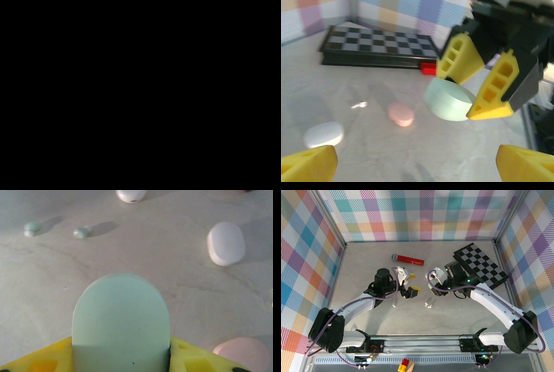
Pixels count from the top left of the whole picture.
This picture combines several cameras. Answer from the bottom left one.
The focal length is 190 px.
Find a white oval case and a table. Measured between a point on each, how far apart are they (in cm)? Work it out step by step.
White oval case: at (226, 243), depth ≈ 24.8 cm
Table: at (22, 301), depth ≈ 29.0 cm
Gap across the image ≈ 30.1 cm
Depth gap = 29.0 − 24.8 = 4.2 cm
Distance = √(gap across the image² + depth gap²) = √(30.1² + 4.2²) = 30.4 cm
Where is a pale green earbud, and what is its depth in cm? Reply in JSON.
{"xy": [81, 233], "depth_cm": 29.5}
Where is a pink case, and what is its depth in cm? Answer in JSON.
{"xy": [242, 354], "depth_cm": 22.2}
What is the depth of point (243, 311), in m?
0.25
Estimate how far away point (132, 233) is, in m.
0.30
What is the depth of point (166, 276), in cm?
27.3
